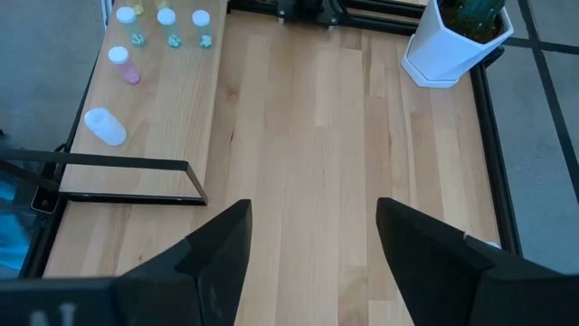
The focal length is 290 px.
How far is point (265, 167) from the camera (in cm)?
50.0
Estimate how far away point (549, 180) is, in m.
1.60
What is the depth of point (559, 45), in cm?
198.0
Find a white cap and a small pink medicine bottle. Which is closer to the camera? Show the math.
White cap: at (200, 17), depth ≈ 47.6 cm
Small pink medicine bottle: at (119, 59), depth ≈ 41.5 cm
Compare the depths: 41.5 < 47.6
Closer: small pink medicine bottle
